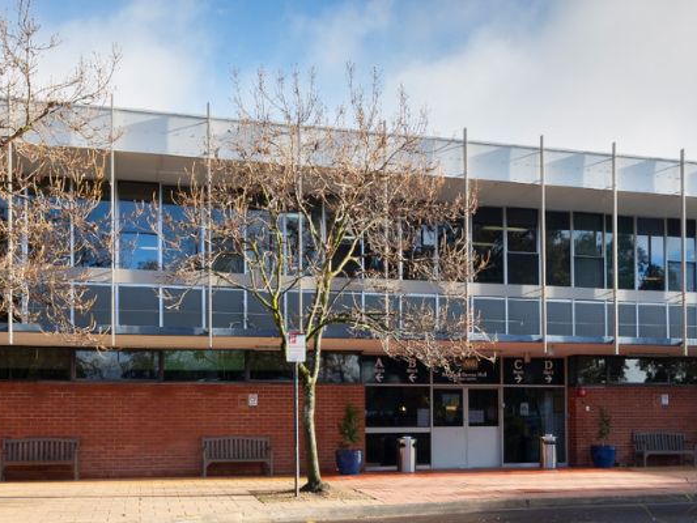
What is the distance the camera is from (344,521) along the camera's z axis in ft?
49.5

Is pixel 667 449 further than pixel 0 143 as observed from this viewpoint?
Yes

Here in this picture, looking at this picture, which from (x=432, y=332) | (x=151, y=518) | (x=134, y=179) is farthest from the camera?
(x=134, y=179)

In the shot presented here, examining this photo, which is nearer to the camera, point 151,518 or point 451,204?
point 151,518

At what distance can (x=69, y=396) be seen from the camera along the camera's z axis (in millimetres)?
19754

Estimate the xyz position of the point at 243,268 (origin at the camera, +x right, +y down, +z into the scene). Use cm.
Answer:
(-209, 14, 2094)

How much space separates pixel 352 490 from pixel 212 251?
479cm

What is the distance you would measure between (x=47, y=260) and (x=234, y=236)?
2954 millimetres

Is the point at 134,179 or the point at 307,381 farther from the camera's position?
the point at 134,179

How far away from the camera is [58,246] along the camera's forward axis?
1658 cm

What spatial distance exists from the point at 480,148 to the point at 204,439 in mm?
7845

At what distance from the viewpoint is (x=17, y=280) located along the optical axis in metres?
14.7

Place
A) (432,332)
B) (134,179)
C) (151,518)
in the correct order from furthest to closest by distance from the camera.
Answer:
(134,179), (432,332), (151,518)

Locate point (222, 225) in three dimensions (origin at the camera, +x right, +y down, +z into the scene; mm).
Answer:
(-2056, -590, 17173)

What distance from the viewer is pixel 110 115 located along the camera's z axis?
18.3m

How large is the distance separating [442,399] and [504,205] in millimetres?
4438

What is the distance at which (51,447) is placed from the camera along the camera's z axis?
19499 millimetres

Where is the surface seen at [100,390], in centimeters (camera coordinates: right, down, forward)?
(-469, 244, 1989)

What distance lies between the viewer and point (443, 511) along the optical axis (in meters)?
16.0

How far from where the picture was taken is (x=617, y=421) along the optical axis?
2286cm

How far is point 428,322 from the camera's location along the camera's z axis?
55.4 ft

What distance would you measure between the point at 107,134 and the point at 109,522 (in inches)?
291

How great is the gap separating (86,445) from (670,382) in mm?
12788
